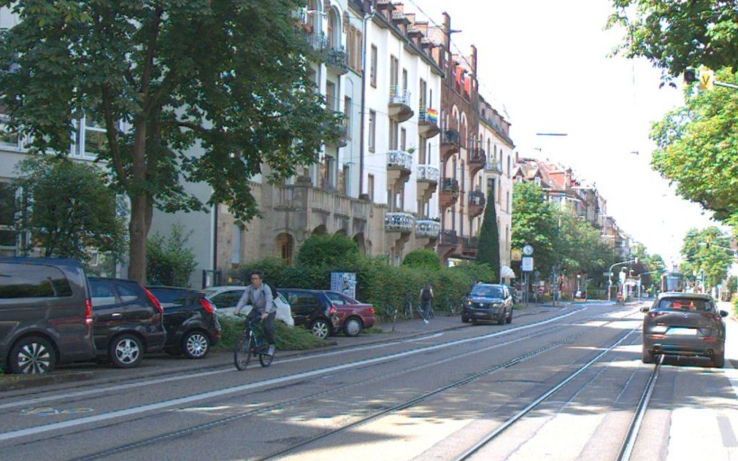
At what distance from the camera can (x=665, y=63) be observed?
30.8 meters

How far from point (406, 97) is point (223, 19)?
4570 centimetres

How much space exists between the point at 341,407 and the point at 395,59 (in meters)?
58.4

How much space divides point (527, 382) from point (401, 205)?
56224mm

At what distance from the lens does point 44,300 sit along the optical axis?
18.7 metres

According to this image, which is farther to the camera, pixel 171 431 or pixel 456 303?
pixel 456 303

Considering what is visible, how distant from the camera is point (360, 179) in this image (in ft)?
213

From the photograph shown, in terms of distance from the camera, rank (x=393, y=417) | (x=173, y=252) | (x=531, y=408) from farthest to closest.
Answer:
(x=173, y=252), (x=531, y=408), (x=393, y=417)

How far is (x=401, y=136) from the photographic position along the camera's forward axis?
75.4m

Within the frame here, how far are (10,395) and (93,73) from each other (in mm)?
9152

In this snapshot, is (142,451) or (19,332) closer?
(142,451)

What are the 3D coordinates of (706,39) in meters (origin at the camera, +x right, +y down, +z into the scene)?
(7.94, -4.29, 27.41)

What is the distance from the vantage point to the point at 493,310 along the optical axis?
5040 centimetres

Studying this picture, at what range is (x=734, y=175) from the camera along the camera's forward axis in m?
55.9

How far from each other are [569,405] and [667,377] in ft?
20.6

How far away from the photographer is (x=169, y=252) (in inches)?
1794

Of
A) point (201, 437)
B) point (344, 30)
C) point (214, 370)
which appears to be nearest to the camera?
point (201, 437)

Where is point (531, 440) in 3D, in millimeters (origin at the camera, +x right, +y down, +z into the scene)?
(1642, 2020, 11764)

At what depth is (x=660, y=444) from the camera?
11.5 meters

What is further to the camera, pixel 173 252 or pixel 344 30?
pixel 344 30

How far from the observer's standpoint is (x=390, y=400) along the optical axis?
52.3 feet

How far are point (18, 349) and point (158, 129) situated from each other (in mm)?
11219

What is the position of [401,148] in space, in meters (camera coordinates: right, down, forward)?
(2.13, -4.99, 75.30)
